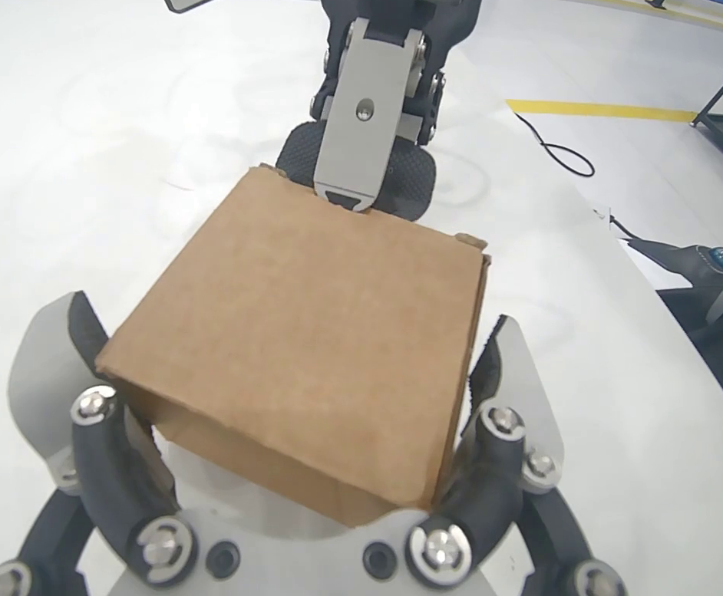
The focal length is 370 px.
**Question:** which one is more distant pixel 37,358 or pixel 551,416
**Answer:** Pixel 551,416

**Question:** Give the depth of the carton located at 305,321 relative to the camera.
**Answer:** 0.090 meters

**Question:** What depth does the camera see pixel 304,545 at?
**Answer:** 0.059 meters

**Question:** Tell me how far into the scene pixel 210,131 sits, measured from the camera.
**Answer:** 0.256 meters

